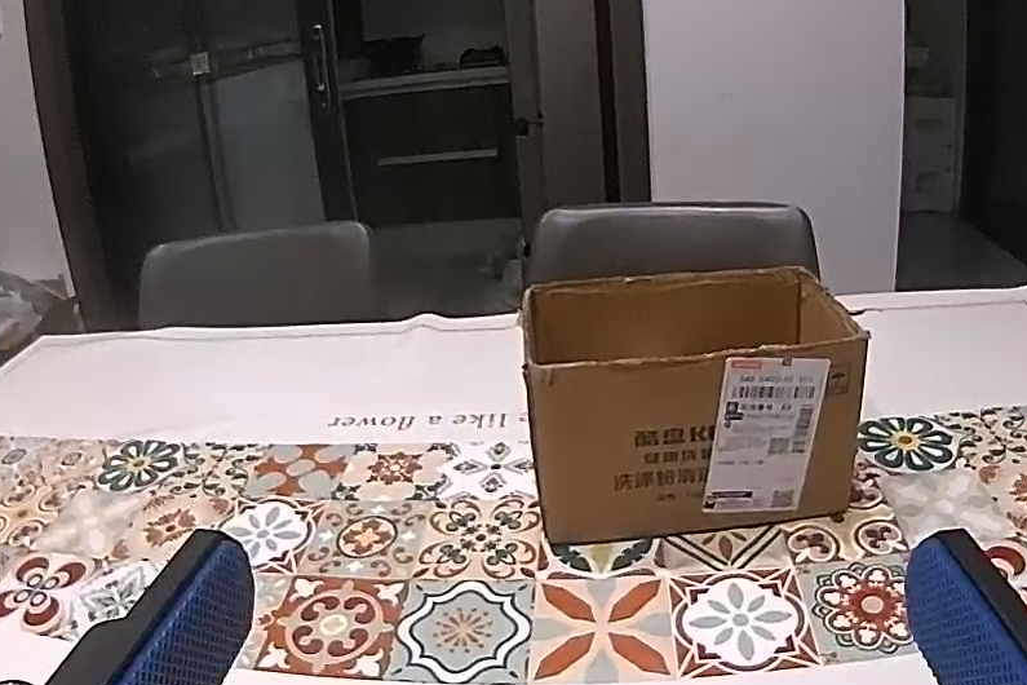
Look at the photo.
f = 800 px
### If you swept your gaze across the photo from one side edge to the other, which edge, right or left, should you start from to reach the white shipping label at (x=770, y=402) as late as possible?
left

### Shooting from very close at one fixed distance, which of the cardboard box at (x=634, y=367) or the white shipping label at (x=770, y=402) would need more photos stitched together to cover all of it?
the cardboard box

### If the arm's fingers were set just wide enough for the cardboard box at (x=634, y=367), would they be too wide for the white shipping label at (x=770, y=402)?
yes

